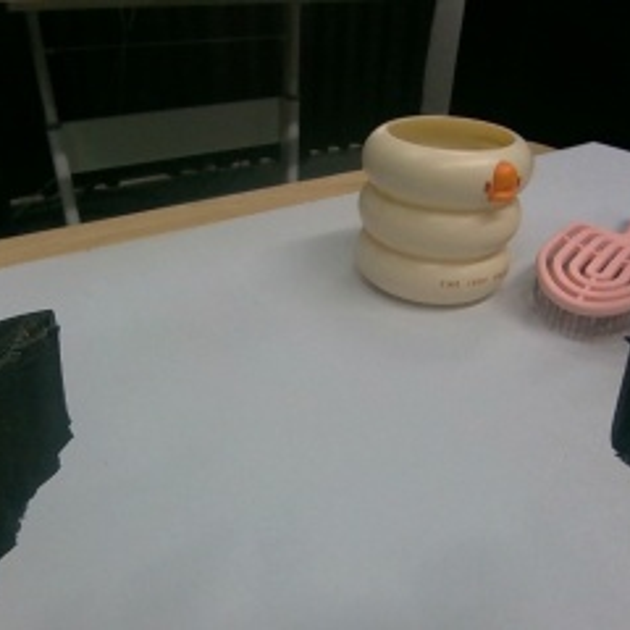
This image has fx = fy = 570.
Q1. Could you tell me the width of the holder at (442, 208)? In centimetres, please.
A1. Measured across, the holder at (442, 208) comes to 9.8 centimetres.

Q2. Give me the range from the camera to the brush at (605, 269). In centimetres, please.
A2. The range from the camera to the brush at (605, 269) is 35.2 centimetres.

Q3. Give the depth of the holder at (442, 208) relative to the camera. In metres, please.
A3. The z-distance from the camera to the holder at (442, 208) is 0.329 metres.

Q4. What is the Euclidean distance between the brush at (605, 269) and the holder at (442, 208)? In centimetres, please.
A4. Going straight from the brush at (605, 269) to the holder at (442, 208) covers 11.5 centimetres.

